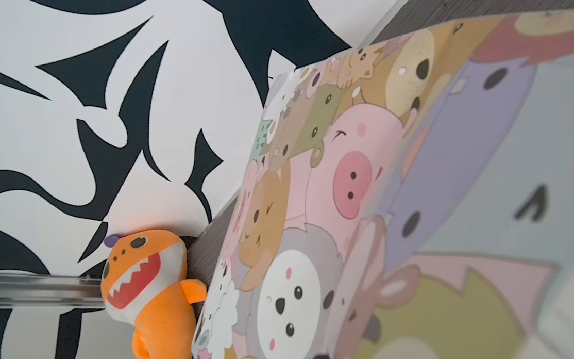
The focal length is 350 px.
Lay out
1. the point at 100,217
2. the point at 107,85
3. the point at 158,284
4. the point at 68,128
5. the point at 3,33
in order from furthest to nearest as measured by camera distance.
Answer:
the point at 100,217
the point at 158,284
the point at 68,128
the point at 107,85
the point at 3,33

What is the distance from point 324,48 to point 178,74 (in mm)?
165

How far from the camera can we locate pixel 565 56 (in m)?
0.06

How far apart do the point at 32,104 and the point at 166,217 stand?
0.728 feet

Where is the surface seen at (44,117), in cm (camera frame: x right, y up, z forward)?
(-24.7, 6.0, 39.6)

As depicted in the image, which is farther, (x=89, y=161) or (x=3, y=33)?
(x=89, y=161)

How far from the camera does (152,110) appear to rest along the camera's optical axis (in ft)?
1.37

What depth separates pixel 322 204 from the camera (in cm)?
17.2

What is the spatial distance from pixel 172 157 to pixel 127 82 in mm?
110

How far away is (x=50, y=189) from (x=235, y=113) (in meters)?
0.24

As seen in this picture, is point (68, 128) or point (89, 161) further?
point (89, 161)

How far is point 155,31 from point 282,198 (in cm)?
23.9

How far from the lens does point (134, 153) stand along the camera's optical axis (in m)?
0.46

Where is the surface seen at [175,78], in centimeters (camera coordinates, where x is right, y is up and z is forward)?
(-11.6, 10.3, 39.5)

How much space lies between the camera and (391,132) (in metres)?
0.14

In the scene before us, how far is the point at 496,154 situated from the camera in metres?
0.06

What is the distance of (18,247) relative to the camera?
522mm

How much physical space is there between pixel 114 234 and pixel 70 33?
295 mm

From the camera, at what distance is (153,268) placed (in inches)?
19.37

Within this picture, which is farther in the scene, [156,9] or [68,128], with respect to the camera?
[68,128]

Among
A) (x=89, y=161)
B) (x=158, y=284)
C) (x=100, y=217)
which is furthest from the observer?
(x=100, y=217)

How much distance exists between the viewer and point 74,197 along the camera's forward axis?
1.586ft

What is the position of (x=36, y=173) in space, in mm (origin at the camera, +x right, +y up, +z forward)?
(-284, 7, 443)
